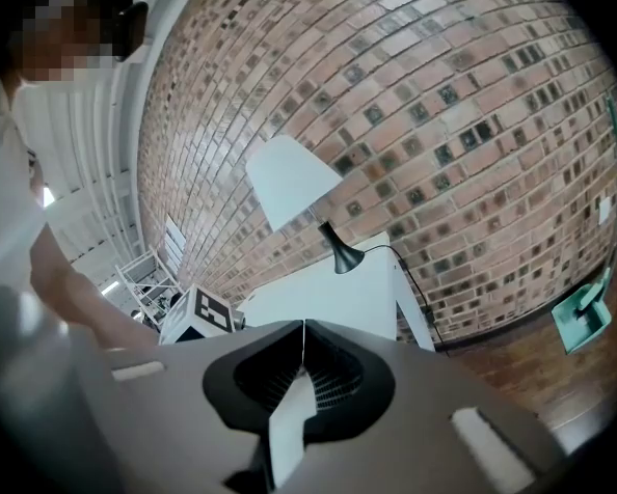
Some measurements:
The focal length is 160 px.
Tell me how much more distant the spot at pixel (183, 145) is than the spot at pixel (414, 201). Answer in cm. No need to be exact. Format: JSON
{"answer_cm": 22}
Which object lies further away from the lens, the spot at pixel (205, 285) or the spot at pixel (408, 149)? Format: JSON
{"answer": "spot at pixel (205, 285)"}
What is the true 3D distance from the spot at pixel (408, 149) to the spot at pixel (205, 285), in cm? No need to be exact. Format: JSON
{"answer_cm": 178}
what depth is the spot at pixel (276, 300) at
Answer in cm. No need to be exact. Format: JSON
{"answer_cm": 55}
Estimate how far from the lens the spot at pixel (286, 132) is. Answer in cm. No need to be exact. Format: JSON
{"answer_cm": 41}
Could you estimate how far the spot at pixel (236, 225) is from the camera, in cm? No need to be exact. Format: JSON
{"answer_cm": 72}
